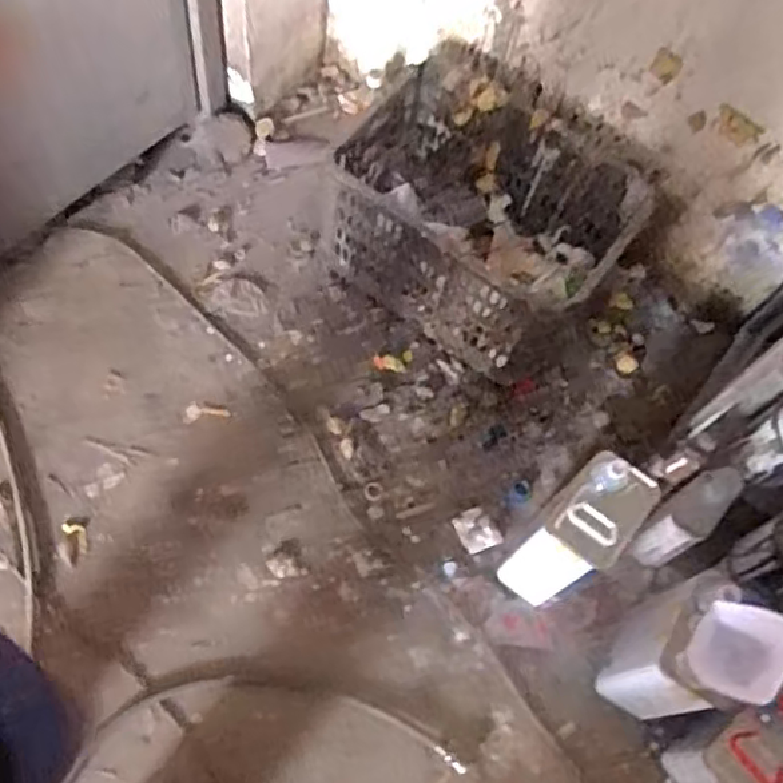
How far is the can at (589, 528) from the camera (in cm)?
127.1
